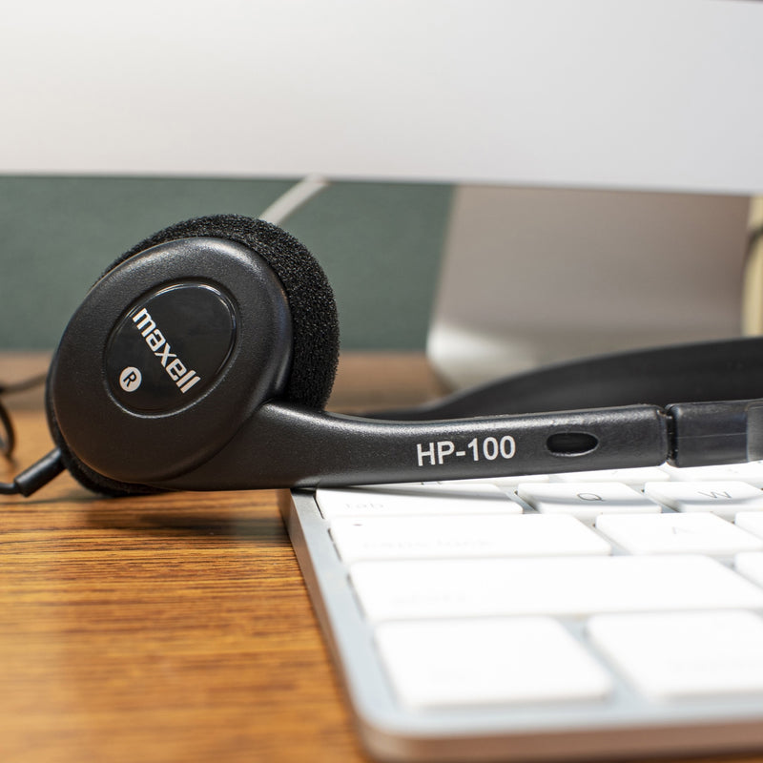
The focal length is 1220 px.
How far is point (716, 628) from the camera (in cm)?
15.9
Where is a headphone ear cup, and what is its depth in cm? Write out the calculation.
Pixel: (295, 320)
Edge pixels: (63, 452), (318, 266)
Size in pixels = √((318 - 63)² + (452 - 266)²) = 316 px
Actual size ≈ 5.7 cm
Distance = focal length · actual size / size in pixels = 1220 · 5.7 / 316 = 22.0 cm
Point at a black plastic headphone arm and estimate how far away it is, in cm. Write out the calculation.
Pixel: (427, 448)
Edge pixels: (160, 486), (668, 437)
Size in pixels = √((668 - 160)² + (486 - 437)²) = 510 px
Actual size ≈ 8.8 cm
Distance = focal length · actual size / size in pixels = 1220 · 8.8 / 510 = 21.1 cm
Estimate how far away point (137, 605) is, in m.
0.18
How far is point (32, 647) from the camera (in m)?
0.17
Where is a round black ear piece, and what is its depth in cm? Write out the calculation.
Pixel: (187, 349)
Edge pixels: (58, 446), (310, 255)
Size in pixels = √((310 - 58)² + (446 - 255)²) = 316 px
Actual size ≈ 5.6 cm
Distance = focal length · actual size / size in pixels = 1220 · 5.6 / 316 = 21.6 cm
